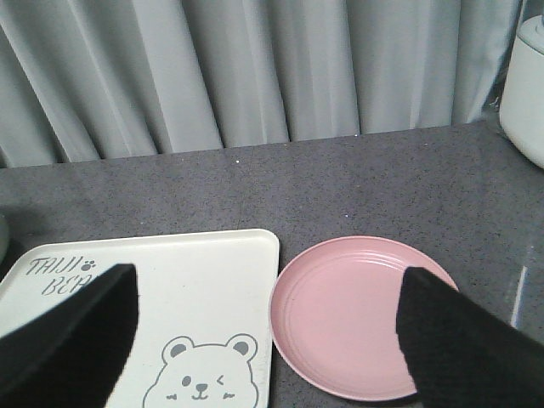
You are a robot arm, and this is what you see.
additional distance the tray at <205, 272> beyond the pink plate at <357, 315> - 8.8 cm
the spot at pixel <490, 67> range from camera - 67.3 cm
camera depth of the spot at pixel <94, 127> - 81.2 cm
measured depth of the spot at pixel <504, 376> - 7.3 cm
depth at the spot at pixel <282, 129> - 77.0 cm
